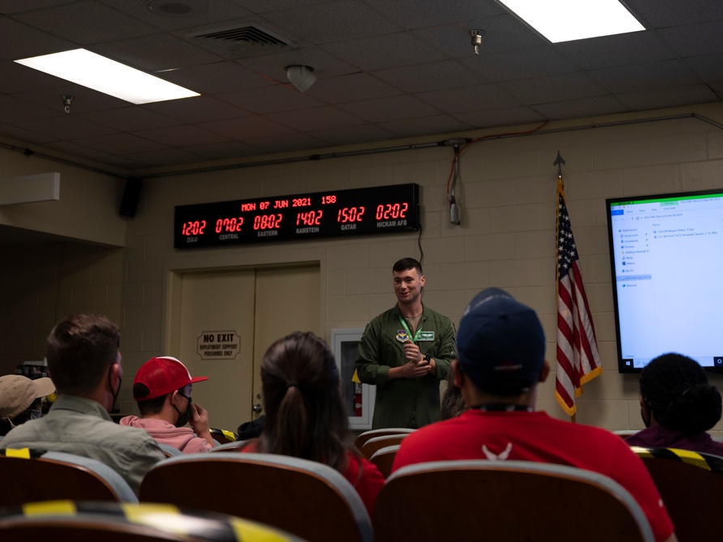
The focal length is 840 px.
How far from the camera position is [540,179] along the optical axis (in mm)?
6066

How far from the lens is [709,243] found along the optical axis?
5342mm

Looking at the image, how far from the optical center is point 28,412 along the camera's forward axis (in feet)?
10.7

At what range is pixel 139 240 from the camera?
7.56 m

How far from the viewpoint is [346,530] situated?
50.6 inches

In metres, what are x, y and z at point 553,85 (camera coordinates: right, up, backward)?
(1.22, 1.18, -5.37)

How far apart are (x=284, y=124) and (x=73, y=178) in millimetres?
2115

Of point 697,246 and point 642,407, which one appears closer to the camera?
point 642,407

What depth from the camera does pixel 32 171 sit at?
6.82 metres

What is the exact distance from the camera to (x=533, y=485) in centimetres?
116

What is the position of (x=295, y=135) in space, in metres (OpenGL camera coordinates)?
(-0.51, 1.04, -6.53)

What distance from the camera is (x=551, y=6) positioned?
14.0 ft

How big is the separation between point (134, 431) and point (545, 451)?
36.8 inches

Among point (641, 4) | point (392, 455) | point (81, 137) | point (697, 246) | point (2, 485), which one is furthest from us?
point (81, 137)

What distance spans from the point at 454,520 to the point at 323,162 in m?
5.79

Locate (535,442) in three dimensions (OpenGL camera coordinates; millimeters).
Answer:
(298, -295, -1446)

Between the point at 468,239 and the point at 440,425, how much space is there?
4779mm

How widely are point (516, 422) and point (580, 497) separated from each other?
0.34 meters

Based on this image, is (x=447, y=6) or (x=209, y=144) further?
(x=209, y=144)

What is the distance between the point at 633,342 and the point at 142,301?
4.20 metres

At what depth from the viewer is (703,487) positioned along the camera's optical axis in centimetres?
174

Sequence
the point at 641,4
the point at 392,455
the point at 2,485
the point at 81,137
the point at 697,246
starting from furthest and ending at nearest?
the point at 81,137 > the point at 697,246 > the point at 641,4 > the point at 392,455 > the point at 2,485

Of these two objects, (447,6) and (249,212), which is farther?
(249,212)
